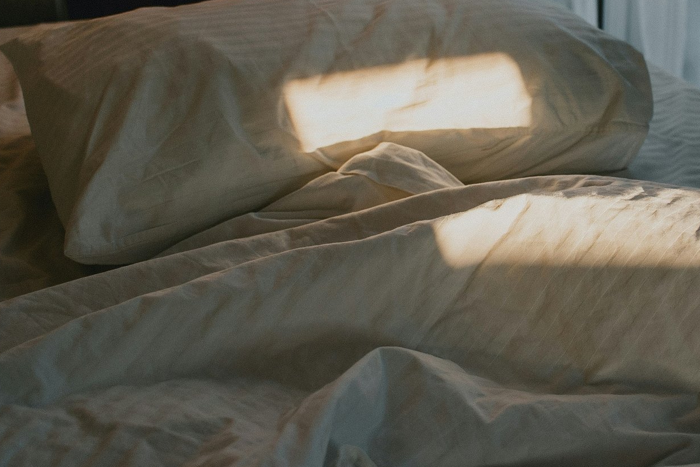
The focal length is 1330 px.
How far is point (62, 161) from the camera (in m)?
1.303
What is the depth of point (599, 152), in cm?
145.9
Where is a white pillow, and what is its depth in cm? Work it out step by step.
Position in the image: (315, 99)
Opposite edges: (32, 129), (641, 63)
Size in the image = sqrt((641 - 32)^2 + (129 - 63)^2) = 613 px
Actual size: about 64.0 cm
Depth = focal length * actual size / size in the image = 1330 * 64.0 / 613 = 138.9 cm
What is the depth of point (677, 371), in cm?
106.5
